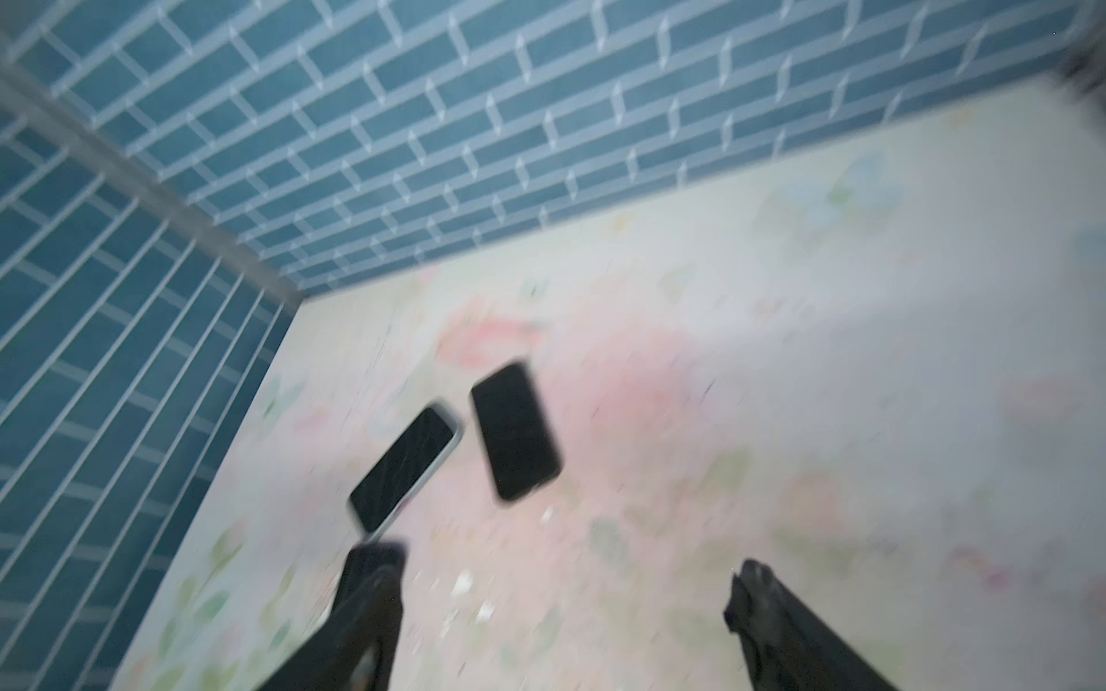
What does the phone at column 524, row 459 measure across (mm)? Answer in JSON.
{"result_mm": 72}

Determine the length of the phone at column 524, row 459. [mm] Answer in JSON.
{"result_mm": 140}

